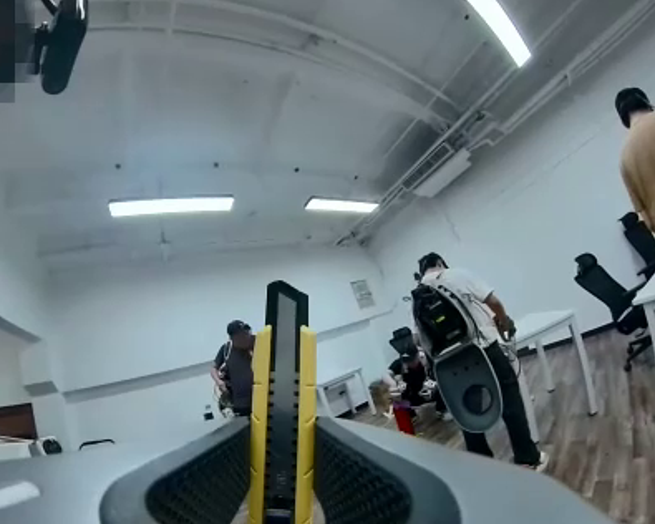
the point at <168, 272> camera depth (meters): 2.77
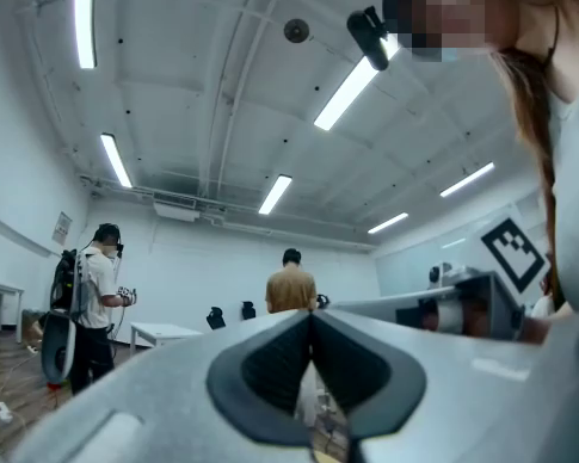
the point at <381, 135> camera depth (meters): 2.48
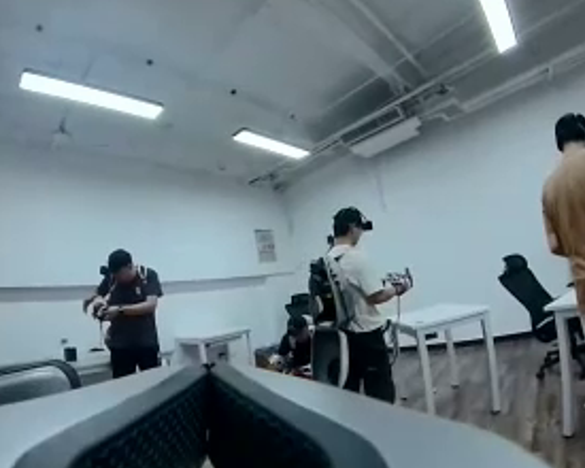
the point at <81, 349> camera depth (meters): 2.52
